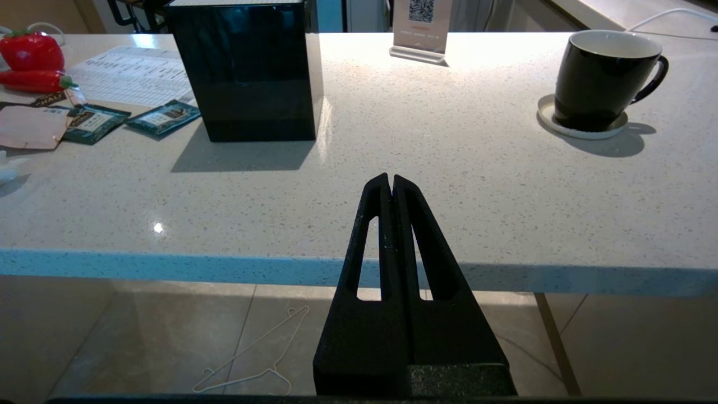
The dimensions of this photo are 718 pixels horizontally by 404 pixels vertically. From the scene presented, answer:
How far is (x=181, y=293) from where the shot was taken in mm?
1358

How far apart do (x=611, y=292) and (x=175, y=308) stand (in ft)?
4.54

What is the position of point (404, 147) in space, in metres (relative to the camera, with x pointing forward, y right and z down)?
(0.440, 0.054, -0.072)

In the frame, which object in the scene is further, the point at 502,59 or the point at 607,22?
the point at 607,22

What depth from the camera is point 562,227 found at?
34.1 cm

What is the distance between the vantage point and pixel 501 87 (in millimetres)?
548

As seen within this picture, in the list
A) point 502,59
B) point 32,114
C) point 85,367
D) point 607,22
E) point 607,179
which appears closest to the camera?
point 607,179

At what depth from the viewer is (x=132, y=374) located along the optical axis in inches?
46.12

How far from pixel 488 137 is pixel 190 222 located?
35.9cm

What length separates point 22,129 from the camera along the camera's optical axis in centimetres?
46.1

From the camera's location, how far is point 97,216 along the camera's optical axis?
14.59 inches

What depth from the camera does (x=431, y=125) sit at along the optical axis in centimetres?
47.6

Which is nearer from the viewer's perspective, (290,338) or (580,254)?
(580,254)

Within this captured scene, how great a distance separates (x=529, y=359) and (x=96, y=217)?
3.968ft

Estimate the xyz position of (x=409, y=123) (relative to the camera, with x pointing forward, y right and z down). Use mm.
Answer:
(480, 65, -110)

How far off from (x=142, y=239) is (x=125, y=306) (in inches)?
48.90

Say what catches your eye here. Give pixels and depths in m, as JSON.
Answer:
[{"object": "cup", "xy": [603, 78], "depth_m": 0.400}]

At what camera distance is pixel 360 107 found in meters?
0.52
